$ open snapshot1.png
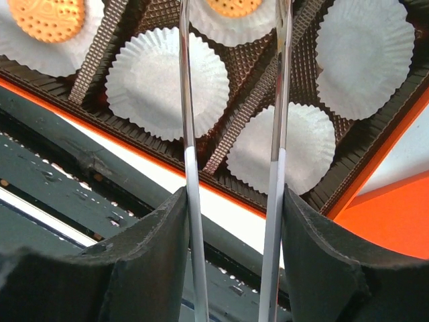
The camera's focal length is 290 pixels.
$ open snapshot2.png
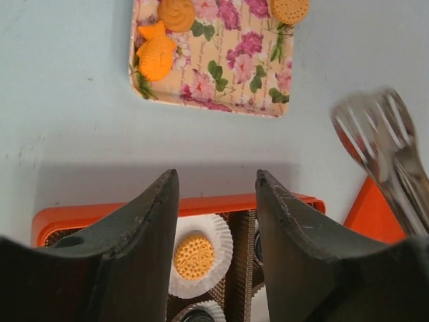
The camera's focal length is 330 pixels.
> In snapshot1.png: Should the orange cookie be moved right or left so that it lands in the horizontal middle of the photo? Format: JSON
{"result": "right"}
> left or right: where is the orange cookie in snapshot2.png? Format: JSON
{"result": "right"}
